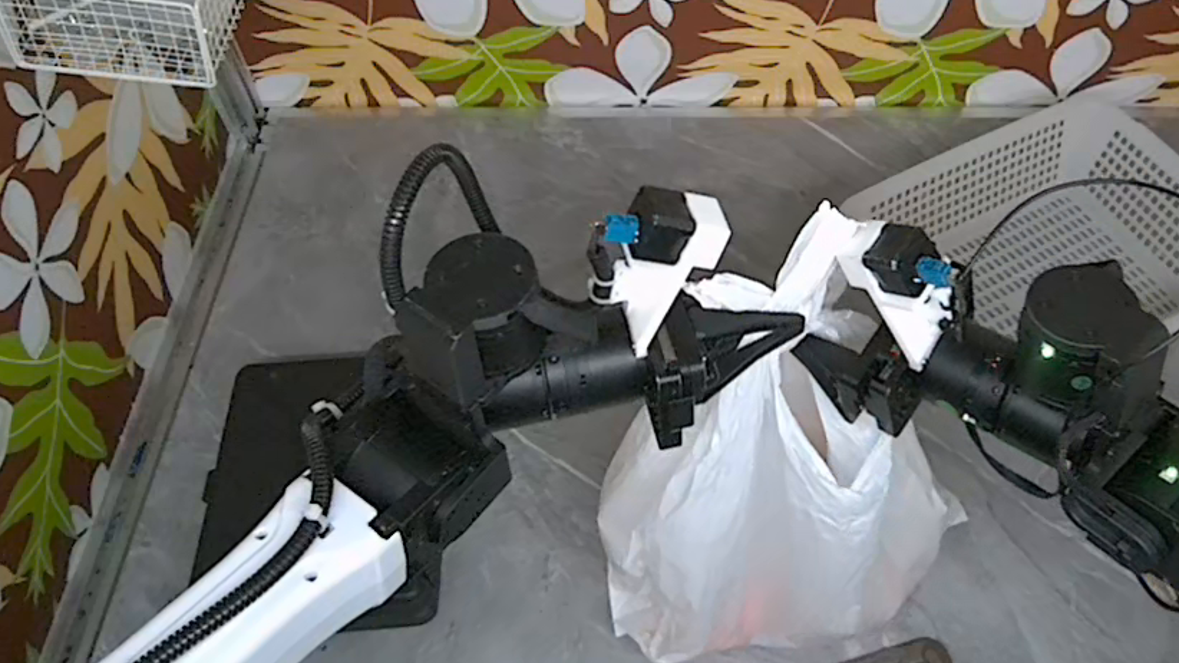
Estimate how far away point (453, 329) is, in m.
0.505
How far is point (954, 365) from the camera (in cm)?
61.7
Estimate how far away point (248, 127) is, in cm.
125.0
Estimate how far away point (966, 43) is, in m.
1.205
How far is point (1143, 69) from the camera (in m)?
1.239
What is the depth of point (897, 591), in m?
0.822
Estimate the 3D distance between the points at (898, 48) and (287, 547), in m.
0.898
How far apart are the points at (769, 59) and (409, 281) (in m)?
0.764
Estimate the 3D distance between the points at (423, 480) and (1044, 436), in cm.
33.8
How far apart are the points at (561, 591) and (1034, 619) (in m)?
0.394
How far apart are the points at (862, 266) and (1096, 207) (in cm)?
64.1
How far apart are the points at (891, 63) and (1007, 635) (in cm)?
63.0
